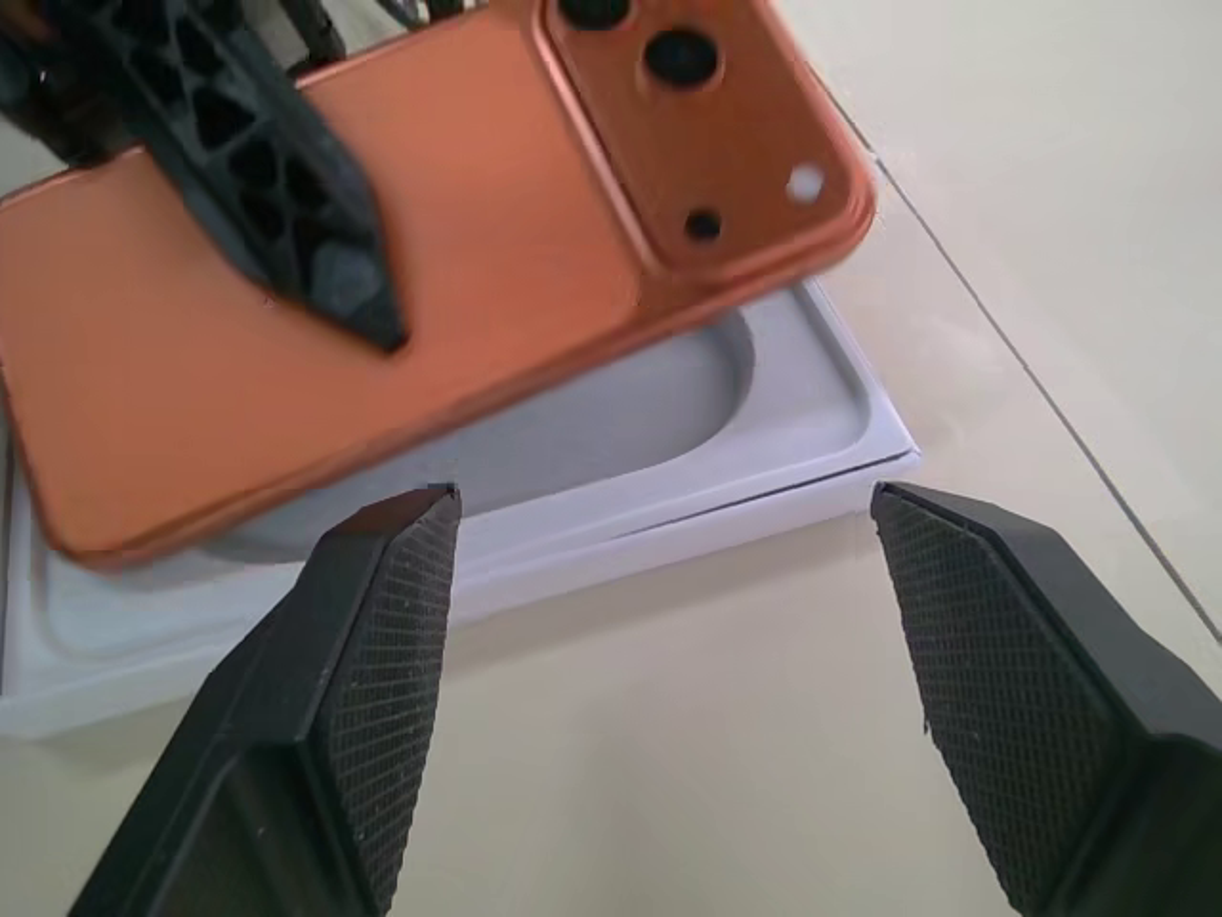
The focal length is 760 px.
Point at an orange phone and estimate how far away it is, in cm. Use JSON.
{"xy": [600, 172], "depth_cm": 13.5}
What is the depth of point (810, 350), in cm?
19.5
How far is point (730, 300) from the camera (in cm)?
13.4
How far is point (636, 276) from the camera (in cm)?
13.3
